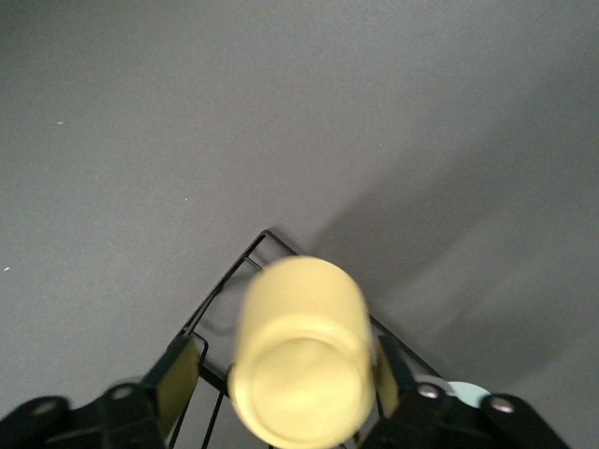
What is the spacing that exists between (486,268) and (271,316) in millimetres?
221

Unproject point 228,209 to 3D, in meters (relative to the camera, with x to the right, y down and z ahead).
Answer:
(-0.058, -0.013, 0.287)

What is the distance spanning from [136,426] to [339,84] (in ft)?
0.817

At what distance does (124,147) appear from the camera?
0.913 feet

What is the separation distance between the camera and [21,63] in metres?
0.267

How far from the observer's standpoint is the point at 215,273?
11.66 inches

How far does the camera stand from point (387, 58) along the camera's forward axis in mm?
267

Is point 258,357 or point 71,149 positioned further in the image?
point 71,149

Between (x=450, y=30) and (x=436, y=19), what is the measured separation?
13mm

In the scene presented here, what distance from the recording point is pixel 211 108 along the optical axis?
0.896 feet

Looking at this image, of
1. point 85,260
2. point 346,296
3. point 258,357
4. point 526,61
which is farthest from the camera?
point 85,260

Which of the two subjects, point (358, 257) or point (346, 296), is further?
point (358, 257)

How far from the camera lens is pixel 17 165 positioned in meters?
0.281

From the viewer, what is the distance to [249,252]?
0.955 feet

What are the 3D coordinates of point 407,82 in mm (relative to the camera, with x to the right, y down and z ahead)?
(79, -107, 270)

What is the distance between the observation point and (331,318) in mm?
145

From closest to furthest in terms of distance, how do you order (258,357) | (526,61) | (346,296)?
(258,357) < (346,296) < (526,61)

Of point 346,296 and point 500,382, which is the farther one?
point 500,382

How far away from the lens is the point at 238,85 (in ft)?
0.887

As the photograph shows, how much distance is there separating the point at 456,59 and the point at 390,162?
8.9 centimetres

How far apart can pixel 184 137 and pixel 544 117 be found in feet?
0.905

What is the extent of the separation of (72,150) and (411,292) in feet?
0.960

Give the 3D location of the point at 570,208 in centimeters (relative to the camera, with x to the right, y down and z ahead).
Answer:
(21.5, -1.4, 28.7)
